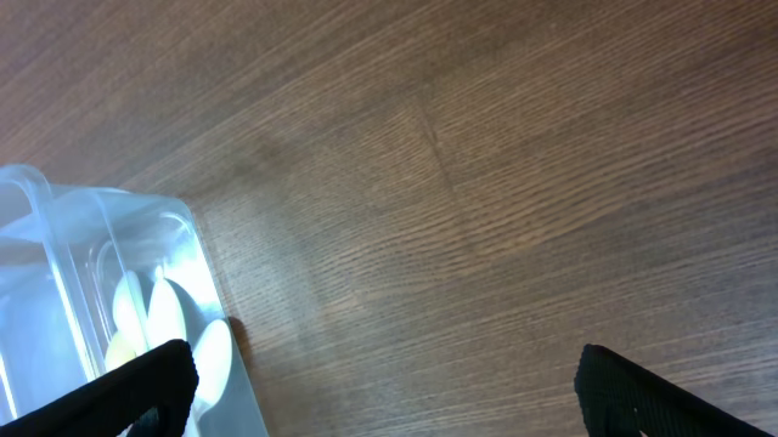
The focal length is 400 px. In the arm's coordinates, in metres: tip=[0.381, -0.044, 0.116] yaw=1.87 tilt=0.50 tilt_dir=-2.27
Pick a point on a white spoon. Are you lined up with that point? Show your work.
White spoon: at (212, 353)
Where the gripper would land: (452, 278)
Error right in the image: about -0.158 m
Error up in the image: about -0.059 m
Image right, in the arm's axes = (cos(yaw), sin(yaw)) = (cos(1.87), sin(1.87)) = (-0.295, 0.956)
Image up, in the arm's axes = (-sin(yaw), cos(yaw)) = (-0.956, -0.295)
Move = error right * image right + error up * image up = -0.158 * (-0.295, 0.956) + (-0.059) * (-0.956, -0.295) = (0.103, -0.134) m
New position = tip + move = (0.381, -0.044) + (0.103, -0.134) = (0.484, -0.178) m
Distance to move = sqrt(0.103^2 + (-0.134)^2) = 0.169 m
Lined up (within 0.02 m)? 0.169 >= 0.02, so no
